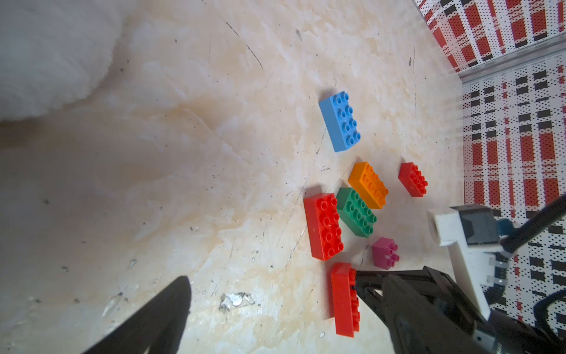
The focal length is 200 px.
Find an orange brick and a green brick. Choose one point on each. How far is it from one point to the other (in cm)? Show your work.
Orange brick: pixel (368, 185), depth ≈ 26.6 cm
Green brick: pixel (356, 212), depth ≈ 24.4 cm
Difference in the image plane ≈ 3.8 cm
Depth difference = 26.6 - 24.4 = 2.2 cm
Straight-line distance = √(difference in the image plane² + depth difference²) = √(3.8² + 2.2²) = 4.4 cm
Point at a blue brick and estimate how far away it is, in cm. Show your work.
Location: (340, 122)
Edge pixels: (332, 96), (350, 148)
Size in pixels = √((350 - 332)² + (148 - 96)²) = 55 px
Physical size ≈ 6.3 cm
Depth = focal length × physical size / size in pixels = 200 × 6.3 / 55 = 22.9 cm
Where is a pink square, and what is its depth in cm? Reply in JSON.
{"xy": [385, 253], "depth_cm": 28.5}
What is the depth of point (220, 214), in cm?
16.8
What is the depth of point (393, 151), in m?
0.352
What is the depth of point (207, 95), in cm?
16.8
